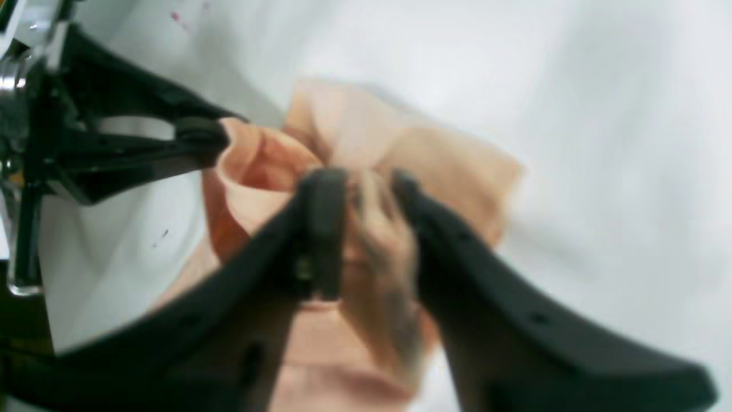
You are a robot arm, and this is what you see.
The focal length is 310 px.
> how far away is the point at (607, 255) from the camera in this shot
About 0.140 meters
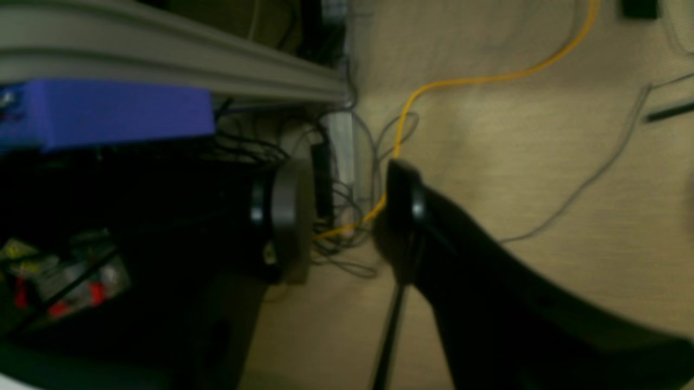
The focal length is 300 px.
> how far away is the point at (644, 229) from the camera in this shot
About 0.518 meters
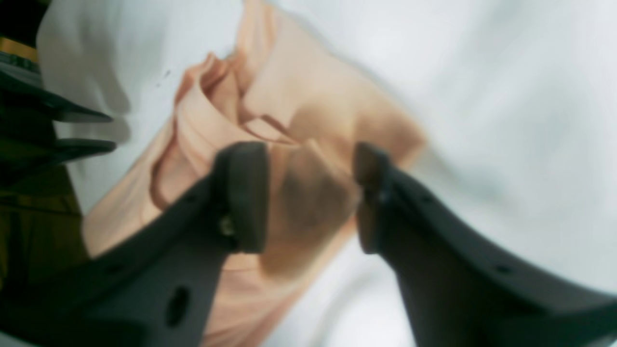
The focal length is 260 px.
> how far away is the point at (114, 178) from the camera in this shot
About 0.275 meters
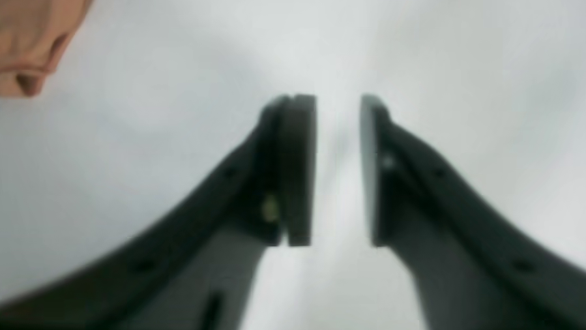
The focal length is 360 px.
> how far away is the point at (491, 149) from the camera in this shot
About 0.260 meters
